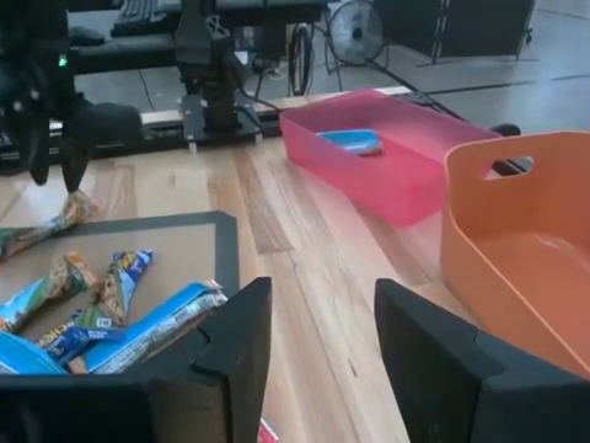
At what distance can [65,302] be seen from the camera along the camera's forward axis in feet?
1.219

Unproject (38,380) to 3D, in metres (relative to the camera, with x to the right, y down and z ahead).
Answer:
(-0.023, 0.014, 0.034)

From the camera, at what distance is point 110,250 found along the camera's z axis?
1.428 ft

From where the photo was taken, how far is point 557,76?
3653 mm

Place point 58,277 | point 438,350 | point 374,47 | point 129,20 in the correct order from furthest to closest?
point 374,47, point 129,20, point 58,277, point 438,350

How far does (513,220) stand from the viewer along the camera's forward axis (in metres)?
0.425

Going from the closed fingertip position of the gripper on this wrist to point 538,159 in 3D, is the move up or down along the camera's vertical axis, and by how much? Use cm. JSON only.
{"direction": "up", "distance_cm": 7.9}

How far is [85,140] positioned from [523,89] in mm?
3869

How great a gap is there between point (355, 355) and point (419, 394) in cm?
26.1

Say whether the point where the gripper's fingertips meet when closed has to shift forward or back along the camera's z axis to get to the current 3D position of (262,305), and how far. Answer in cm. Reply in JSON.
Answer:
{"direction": "back", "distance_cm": 2.3}

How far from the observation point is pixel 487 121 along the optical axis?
2.935m

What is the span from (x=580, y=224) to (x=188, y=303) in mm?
393

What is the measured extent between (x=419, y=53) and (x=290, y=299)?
170.29 inches

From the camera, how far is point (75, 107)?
381 millimetres

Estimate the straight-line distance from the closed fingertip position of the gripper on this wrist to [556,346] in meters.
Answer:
0.227

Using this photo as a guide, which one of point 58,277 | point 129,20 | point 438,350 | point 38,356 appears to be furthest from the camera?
point 129,20

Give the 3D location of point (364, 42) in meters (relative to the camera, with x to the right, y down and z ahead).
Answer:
(0.644, -1.662, 3.703)

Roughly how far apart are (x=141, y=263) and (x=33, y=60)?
8.23 inches

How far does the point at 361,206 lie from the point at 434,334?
433 millimetres

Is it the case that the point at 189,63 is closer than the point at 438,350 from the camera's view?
No

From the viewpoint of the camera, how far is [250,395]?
0.076 m

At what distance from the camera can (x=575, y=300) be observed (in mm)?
368

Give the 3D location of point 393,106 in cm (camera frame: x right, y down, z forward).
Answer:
(16.0, -18.6, 64.6)

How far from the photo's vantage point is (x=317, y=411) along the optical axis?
28.8 centimetres

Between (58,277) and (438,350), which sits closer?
(438,350)

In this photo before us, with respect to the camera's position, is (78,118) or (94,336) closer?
(94,336)

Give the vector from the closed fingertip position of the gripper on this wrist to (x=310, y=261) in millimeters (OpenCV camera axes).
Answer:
(8, 23, 309)
